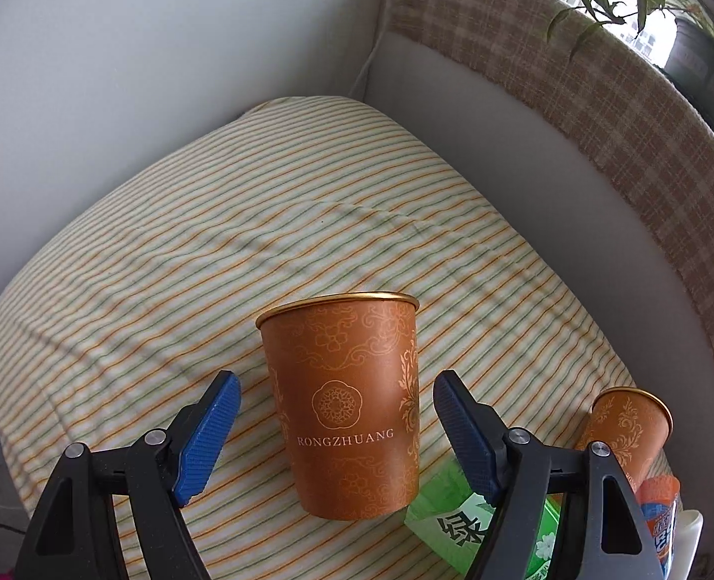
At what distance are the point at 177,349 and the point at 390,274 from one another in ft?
0.44

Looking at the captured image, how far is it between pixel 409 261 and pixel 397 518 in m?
0.15

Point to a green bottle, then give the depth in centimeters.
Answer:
[459, 536], 8.9 centimeters

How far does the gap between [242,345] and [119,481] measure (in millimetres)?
109

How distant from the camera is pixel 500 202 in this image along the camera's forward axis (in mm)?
332

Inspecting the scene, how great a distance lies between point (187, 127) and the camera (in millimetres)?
268

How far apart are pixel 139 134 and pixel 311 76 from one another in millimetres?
221

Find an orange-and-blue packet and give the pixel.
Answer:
(662, 521)

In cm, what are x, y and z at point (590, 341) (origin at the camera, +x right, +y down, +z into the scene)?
(18.9, 4.0, 19.3)

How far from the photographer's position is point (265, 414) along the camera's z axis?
0.472 feet

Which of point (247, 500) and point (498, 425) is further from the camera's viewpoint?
point (247, 500)

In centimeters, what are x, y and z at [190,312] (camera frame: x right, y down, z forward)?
(-9.6, 1.3, 16.0)

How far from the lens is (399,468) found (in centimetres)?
9.9

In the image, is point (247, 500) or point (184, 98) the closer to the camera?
point (247, 500)

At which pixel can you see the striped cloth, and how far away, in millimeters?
(193,270), 172 millimeters

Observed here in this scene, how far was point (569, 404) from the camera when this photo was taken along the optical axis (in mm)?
170

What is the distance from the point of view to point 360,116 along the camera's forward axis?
27.2 centimetres

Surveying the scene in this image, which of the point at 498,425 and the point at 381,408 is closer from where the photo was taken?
the point at 498,425

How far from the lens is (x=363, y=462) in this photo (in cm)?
9.5

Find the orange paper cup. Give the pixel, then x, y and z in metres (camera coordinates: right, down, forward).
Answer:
(346, 405), at (-0.003, 0.039, 0.099)

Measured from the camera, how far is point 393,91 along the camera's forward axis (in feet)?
1.17
